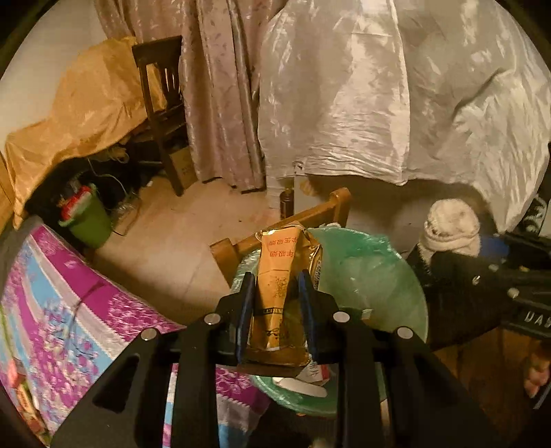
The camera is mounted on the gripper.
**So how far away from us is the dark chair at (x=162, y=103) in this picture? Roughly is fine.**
35 inches

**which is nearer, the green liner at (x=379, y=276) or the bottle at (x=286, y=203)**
the green liner

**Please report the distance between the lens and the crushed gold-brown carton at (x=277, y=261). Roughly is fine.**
5 inches

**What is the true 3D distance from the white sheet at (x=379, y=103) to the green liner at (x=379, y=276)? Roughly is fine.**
12 inches

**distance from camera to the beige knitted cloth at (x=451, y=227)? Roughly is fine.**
4 inches

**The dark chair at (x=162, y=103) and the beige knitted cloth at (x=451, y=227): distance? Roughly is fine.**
50 inches

